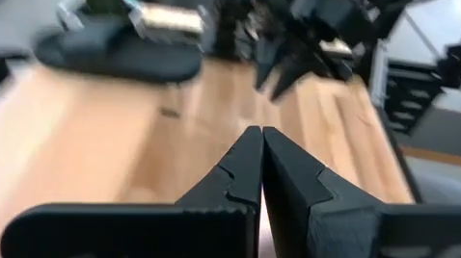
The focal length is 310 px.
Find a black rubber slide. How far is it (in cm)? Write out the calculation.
Position in the image: (104, 51)
Edges: (39, 39), (200, 63)
Size in pixels = sqrt((200 - 39)^2 + (63 - 39)^2) = 163 px
Actual size: about 24.0 cm
Depth = focal length * actual size / size in pixels = 310 * 24.0 / 163 = 45.6 cm
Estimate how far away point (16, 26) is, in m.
2.146
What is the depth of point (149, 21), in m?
0.829
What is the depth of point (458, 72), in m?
0.804
